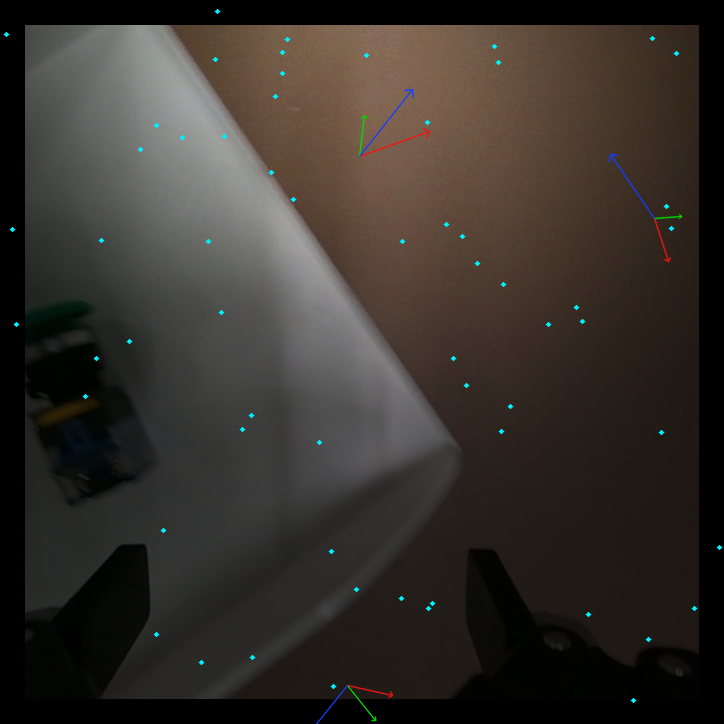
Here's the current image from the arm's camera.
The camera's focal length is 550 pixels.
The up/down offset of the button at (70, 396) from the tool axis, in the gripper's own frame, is 4.0 cm up.
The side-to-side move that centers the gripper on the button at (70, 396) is 10.1 cm to the left.
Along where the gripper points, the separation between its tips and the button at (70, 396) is 6.1 cm.
